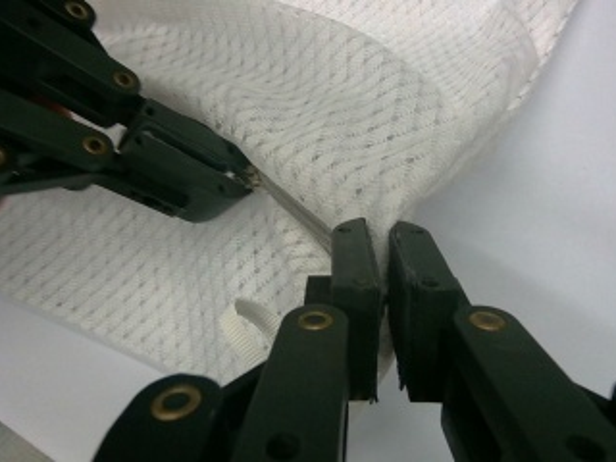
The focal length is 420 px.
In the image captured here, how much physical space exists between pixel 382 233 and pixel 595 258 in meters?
0.104

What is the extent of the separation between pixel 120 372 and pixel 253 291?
6.4cm

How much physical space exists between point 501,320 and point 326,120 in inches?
3.72

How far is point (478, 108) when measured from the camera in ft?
0.448

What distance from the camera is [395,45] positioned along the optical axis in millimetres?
182

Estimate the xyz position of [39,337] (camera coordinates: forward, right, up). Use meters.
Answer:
(0.178, -0.109, -0.044)

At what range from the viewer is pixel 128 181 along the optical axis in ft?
0.419

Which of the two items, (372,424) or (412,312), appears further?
(372,424)

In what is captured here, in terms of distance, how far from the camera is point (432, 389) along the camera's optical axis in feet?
0.252

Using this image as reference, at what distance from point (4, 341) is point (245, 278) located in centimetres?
10.6

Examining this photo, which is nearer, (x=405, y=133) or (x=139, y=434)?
(x=139, y=434)

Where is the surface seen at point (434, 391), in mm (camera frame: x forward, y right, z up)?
(77, 24, -30)

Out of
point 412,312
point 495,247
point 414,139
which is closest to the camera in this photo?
point 412,312

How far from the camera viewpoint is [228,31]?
176mm

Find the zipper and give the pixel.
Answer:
(307, 216)

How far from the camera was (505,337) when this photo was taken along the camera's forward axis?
6.5cm

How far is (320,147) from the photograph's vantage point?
13.0 cm

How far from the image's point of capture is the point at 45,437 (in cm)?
16.7
